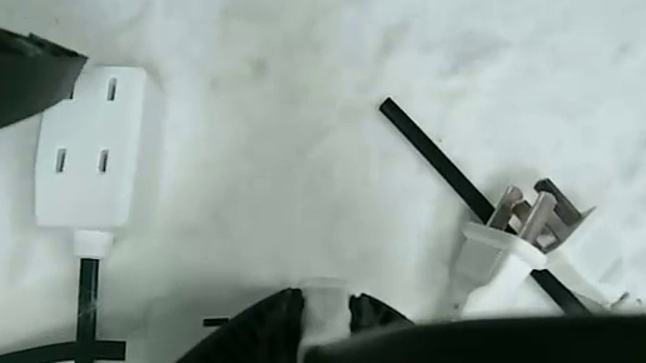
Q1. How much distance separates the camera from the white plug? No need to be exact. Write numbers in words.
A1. one hundred thirty millimetres

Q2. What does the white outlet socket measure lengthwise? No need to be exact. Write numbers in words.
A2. forty-eight millimetres

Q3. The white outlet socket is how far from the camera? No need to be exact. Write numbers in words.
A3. one hundred sixty-one millimetres

